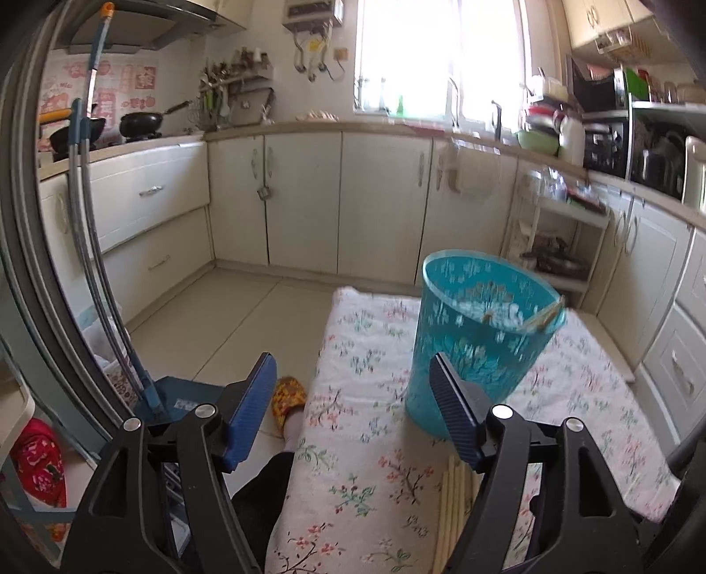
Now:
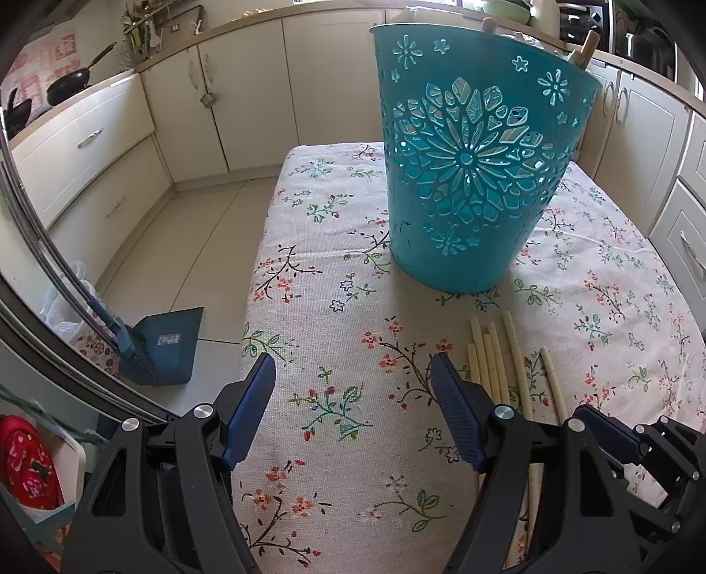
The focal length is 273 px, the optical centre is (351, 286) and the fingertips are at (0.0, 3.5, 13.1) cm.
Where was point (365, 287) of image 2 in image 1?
[385, 427]
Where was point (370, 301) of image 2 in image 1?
[386, 437]
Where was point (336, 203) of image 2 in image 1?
[372, 358]
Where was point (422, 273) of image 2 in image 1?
[423, 423]
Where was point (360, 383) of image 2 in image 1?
[373, 486]
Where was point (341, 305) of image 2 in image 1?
[368, 438]
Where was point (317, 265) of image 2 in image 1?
[354, 408]
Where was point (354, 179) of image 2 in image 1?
[387, 337]
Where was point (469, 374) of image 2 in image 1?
[440, 490]
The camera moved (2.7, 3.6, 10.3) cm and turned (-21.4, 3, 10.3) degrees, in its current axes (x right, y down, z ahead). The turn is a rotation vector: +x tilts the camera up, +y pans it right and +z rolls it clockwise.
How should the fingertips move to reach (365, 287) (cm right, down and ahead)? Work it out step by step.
Match in image 1: (385, 427)
Lens distortion: too large to triangulate
Estimated depth ≈ 18.4 cm
Right of the camera = (x - centre x) * depth / focal length = (365 - 351) * 18.4 / 273 = 0.9 cm
Down from the camera = (y - centre y) * depth / focal length = (287 - 286) * 18.4 / 273 = 0.1 cm
Offset = (right, down, depth) - fingertips = (0.9, 0.1, 18.4) - (0.0, 3.5, 13.1) = (0.9, -3.4, 5.3) cm
Would closing now pinch that exact spot? no
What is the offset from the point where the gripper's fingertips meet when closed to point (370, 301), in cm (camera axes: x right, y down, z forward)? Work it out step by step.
Match in image 1: (386, 437)
Lens distortion: too large to triangulate
Estimated depth ≈ 17.7 cm
Right of the camera = (x - centre x) * depth / focal length = (370 - 351) * 17.7 / 273 = 1.2 cm
Down from the camera = (y - centre y) * depth / focal length = (301 - 286) * 17.7 / 273 = 1.0 cm
Offset = (right, down, depth) - fingertips = (1.2, 1.0, 17.7) - (0.0, 3.5, 13.1) = (1.2, -2.5, 4.6) cm
Would closing now pinch that exact spot? no
